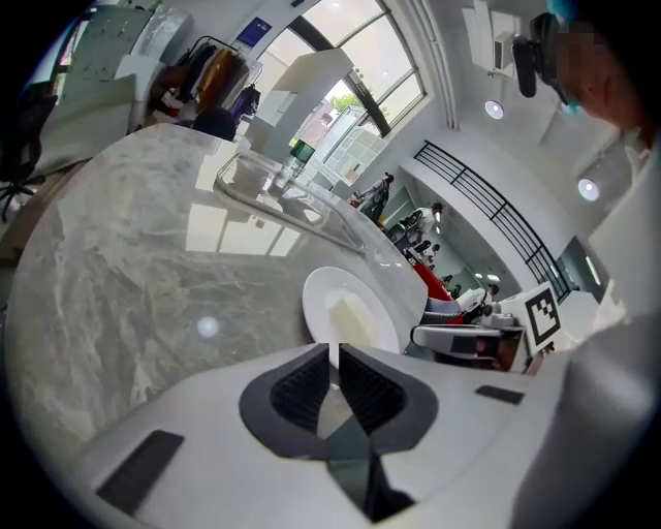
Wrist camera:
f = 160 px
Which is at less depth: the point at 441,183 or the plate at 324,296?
the plate at 324,296
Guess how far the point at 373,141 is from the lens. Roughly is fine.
about 8 feet
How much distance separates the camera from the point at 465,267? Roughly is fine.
about 17 feet
